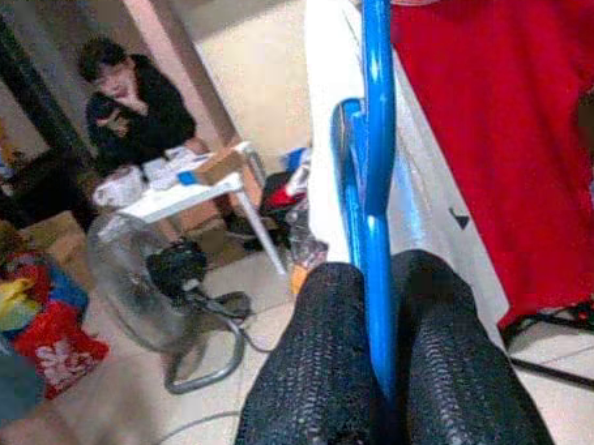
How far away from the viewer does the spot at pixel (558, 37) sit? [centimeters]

Estimated at 79.9 cm.

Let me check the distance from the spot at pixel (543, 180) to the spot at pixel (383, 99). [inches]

Around 35.4 in, point to point.

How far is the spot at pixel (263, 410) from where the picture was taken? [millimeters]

Somewhere near 62 mm.

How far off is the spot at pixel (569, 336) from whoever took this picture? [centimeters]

The depth is 101.1 cm.

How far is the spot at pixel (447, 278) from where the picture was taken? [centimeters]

That's 8.4 cm.

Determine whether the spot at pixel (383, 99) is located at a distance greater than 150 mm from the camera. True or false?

False

